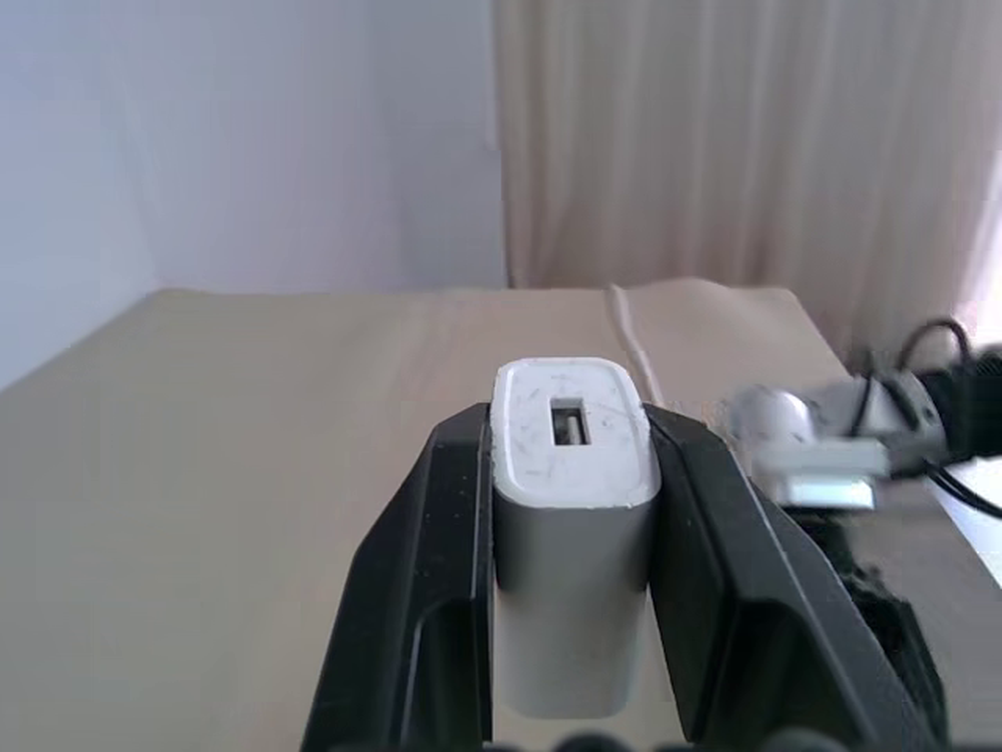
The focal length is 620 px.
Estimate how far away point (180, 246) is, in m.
0.84
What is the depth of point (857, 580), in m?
0.28
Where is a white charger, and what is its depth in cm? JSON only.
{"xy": [572, 531], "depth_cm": 7.4}
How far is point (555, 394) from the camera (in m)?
0.09
